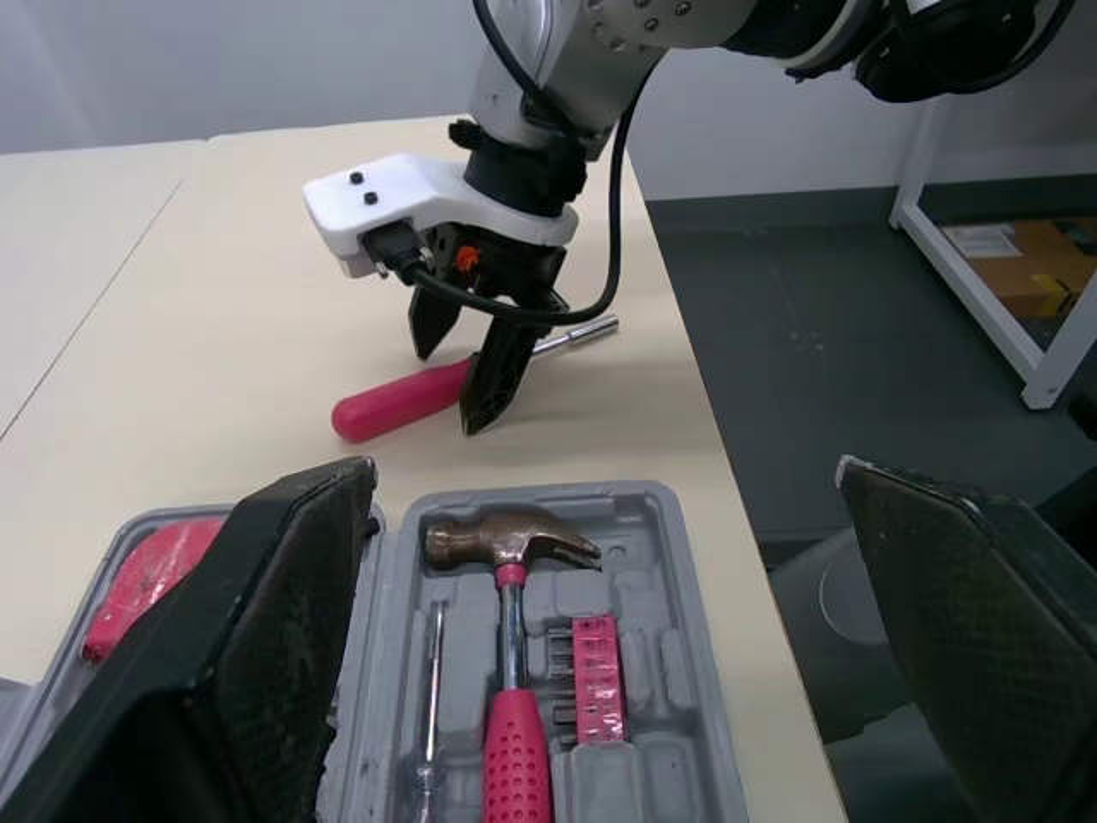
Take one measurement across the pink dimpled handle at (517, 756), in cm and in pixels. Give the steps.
True span ~ 2.1 cm
Opposite edges: (484, 756), (547, 756)
Span in the image = 547 - 484 = 63 px
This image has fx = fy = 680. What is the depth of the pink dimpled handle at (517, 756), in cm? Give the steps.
Depth = focal length * true span / span in the image = 680 * 2.1 / 63 = 22.7 cm
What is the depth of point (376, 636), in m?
0.251
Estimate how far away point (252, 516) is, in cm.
7.4
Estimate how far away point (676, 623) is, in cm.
25.7
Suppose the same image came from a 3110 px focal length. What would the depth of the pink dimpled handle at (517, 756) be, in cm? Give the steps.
Depth = focal length * true span / span in the image = 3110 * 2.1 / 63 = 103.7 cm
